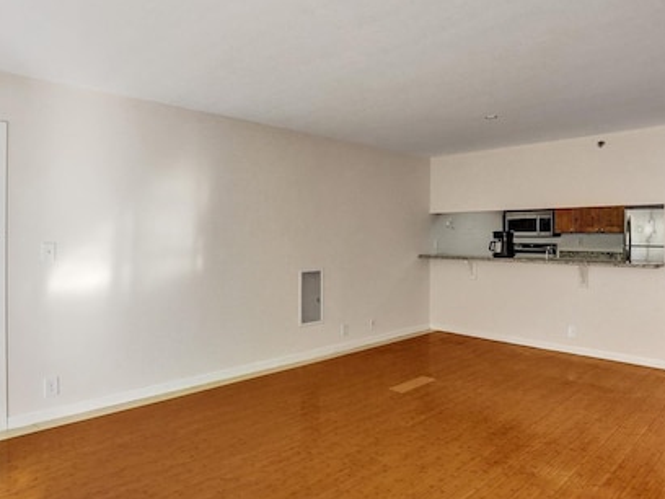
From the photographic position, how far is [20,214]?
3339 millimetres

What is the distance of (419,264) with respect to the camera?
694 cm

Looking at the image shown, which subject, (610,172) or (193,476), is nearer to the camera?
(193,476)

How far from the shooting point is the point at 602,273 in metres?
5.58

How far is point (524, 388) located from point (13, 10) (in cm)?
479

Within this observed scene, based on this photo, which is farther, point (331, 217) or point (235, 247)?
point (331, 217)

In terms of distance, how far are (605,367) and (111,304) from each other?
16.5 ft

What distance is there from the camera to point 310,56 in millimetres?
3012

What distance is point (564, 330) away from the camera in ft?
19.3

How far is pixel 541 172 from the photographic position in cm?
596

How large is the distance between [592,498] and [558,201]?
3986 millimetres

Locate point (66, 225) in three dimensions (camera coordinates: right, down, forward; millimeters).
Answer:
(-2094, -188, 3549)

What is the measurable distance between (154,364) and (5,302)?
4.21 ft

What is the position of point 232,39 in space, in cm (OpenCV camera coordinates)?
(-61, -126, 274)

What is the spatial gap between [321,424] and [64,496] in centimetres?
173

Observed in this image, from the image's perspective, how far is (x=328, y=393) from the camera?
4.25m

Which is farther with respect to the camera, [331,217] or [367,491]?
[331,217]

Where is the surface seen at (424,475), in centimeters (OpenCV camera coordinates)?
(54, 134, 284)

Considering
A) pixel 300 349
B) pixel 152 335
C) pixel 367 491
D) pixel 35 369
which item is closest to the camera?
pixel 367 491

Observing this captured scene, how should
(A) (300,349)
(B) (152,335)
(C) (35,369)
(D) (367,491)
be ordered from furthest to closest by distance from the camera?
1. (A) (300,349)
2. (B) (152,335)
3. (C) (35,369)
4. (D) (367,491)

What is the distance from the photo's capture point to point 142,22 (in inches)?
98.0

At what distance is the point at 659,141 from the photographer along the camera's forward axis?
5.10 metres

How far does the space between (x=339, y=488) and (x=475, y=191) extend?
4.91 metres
